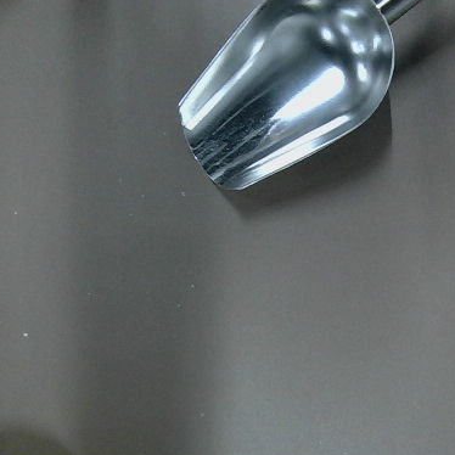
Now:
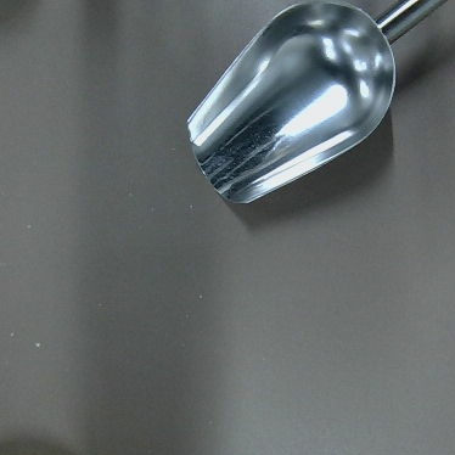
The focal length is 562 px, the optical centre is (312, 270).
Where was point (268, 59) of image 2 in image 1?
[262, 39]
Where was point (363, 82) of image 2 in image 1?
[360, 64]
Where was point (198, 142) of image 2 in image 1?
[190, 127]
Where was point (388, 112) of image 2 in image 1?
[387, 96]
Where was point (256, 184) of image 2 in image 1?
[250, 170]
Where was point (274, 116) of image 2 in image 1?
[269, 99]
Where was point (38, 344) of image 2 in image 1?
[26, 335]
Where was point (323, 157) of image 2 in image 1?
[319, 142]
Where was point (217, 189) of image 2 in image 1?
[209, 175]
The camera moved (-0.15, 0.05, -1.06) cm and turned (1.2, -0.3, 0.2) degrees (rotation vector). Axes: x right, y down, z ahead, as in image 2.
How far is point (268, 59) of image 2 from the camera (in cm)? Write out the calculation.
In image 1: (262, 39)
Lens distortion: small
Without the rotation = (262, 39) rotated by (-1.2, 0.3, -0.2) degrees = (265, 53)
Parallax in y = 53 - 59 = -6 px, too small to triangulate
Depth: about 35.7 cm
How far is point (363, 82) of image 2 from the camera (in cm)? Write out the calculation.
In image 1: (360, 64)
Lens distortion: small
Without the rotation = (360, 64) rotated by (-1.2, 0.3, -0.2) degrees = (362, 77)
Parallax in y = 77 - 82 = -5 px, too small to triangulate
Depth: about 35.3 cm
